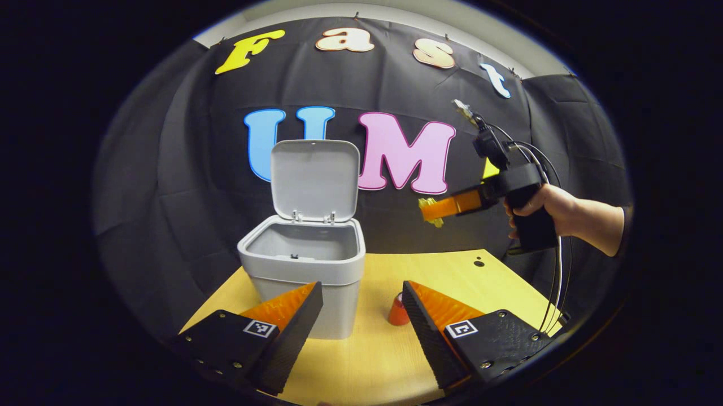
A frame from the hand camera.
depth difference (the spot at pixel column 223, row 133 farther than the spot at pixel column 250, row 237) (inches) = 9.4
depth of the spot at pixel column 410, row 219 (inches) = 27.3
the spot at pixel column 296, row 242 vs the spot at pixel column 484, row 265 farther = spot at pixel column 484, row 265
more distant of the spot at pixel column 434, row 308 / the spot at pixel column 260, row 113 = spot at pixel column 260, row 113
estimated 3D distance, the spot at pixel column 296, row 242 to the spot at pixel column 484, row 265 (inches) = 30.6
